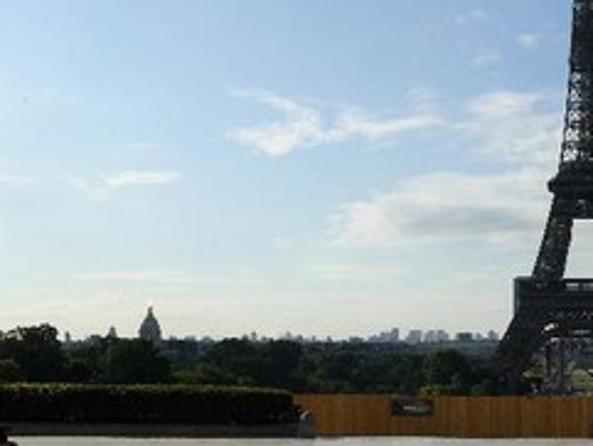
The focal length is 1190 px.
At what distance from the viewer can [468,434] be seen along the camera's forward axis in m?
30.0

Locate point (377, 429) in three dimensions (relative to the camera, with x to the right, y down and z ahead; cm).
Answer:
(210, 536, 3067)

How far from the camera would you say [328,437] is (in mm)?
29208

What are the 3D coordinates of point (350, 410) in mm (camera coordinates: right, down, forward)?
(1410, 4855, 30836)

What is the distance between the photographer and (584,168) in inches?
2860

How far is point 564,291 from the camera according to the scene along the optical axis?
70.6 meters

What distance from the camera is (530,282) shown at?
70.8m

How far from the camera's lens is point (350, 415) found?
3085 cm

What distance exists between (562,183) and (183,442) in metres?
50.2

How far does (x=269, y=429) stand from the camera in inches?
1125

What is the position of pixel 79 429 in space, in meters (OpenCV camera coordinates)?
(-5.04, 4.92, 29.20)

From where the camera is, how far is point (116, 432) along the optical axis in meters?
29.0

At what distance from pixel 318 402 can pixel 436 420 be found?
3108 millimetres

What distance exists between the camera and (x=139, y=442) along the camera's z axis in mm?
27015
